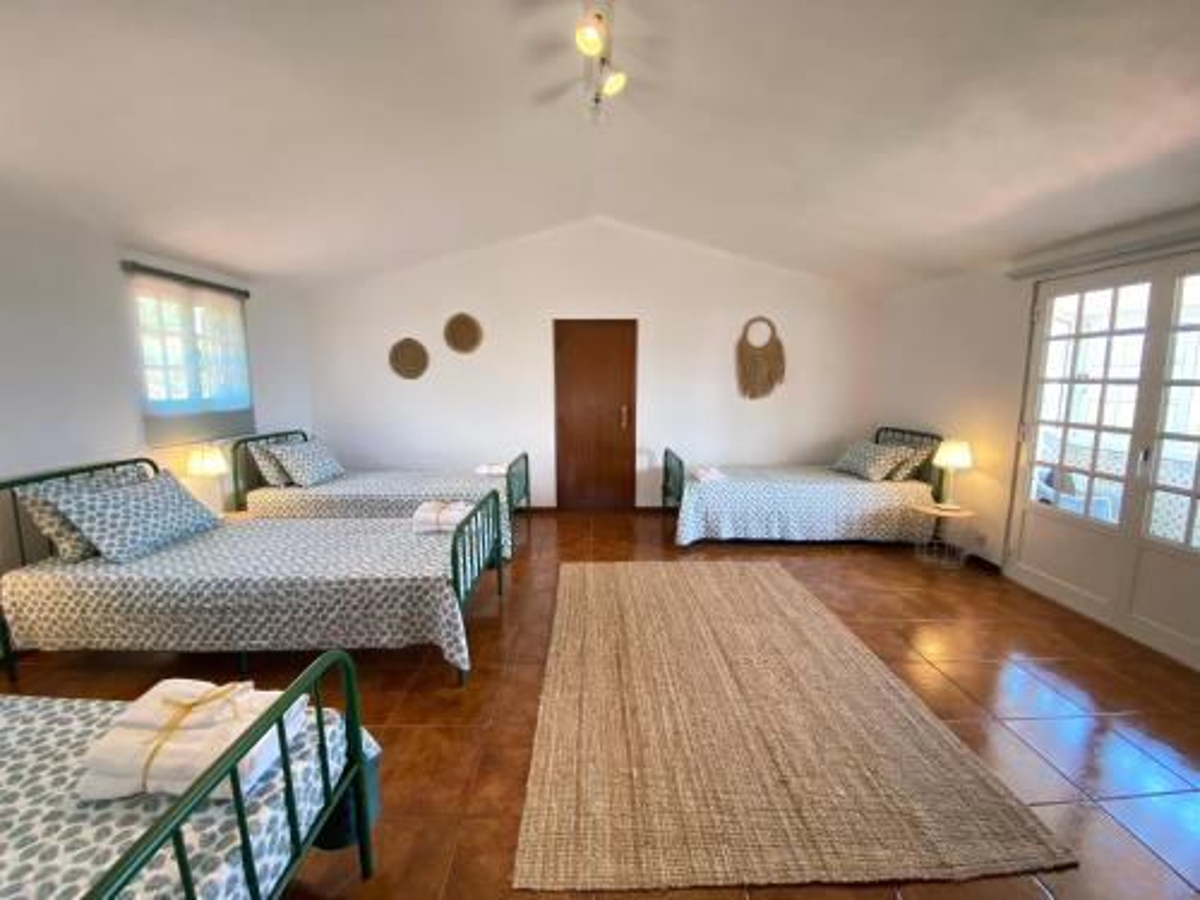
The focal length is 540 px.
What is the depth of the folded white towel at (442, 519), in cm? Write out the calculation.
Edge pixels: (414, 511), (471, 511)
Physical span ≈ 30.6 cm
Span in the image = 471 − 414 = 57 px
Distance = focal length × physical span ÷ span in the image = 540 × 30.6 ÷ 57 = 289.9 cm
